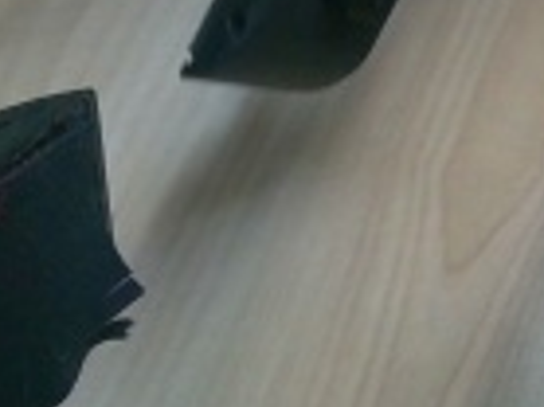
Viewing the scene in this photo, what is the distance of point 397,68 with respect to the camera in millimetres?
219

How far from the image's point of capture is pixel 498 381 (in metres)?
0.184

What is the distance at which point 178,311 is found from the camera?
0.660ft

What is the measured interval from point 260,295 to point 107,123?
2.41 inches

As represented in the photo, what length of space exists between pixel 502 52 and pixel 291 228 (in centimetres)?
7.2

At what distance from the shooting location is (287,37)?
11.1 centimetres

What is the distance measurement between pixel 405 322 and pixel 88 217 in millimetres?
120

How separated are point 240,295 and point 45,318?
0.400 feet

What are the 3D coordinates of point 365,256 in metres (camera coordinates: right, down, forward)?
(0.022, 0.012, 0.200)

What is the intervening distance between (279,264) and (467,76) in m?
0.068

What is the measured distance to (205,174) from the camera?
21.4 centimetres

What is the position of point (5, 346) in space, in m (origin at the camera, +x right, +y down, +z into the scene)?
(-0.021, 0.011, 0.075)

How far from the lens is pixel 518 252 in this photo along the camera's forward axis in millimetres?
194

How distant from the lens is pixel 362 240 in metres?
0.201

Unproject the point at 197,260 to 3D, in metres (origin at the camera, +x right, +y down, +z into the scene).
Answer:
(-0.016, 0.013, 0.206)

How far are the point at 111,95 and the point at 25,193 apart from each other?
155 mm

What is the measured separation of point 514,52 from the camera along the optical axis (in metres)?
0.216

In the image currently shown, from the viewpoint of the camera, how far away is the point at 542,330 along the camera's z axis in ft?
0.613
